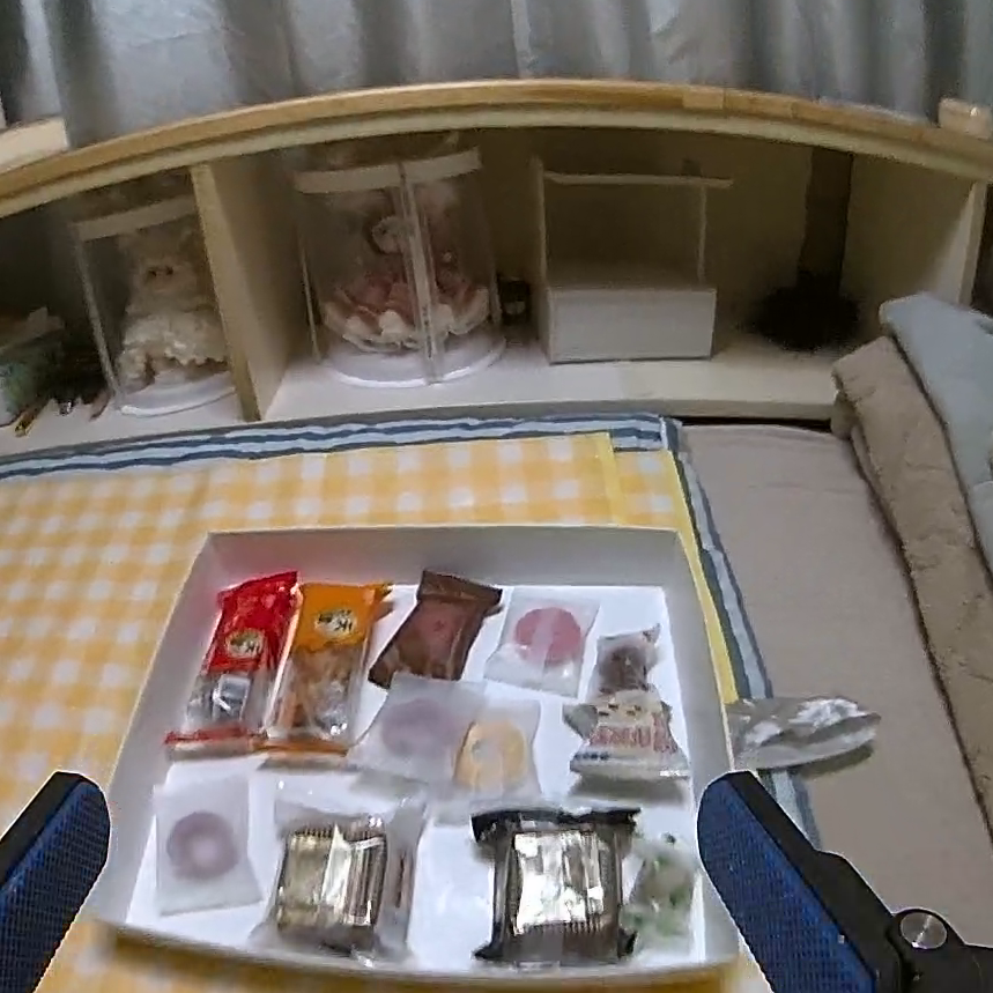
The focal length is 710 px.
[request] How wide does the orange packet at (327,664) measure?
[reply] 45 millimeters
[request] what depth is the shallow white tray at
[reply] 446 millimeters
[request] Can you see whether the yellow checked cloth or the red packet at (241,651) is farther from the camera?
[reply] the yellow checked cloth
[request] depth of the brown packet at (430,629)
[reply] 427 millimeters
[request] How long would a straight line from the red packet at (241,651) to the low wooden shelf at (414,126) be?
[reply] 391 millimeters
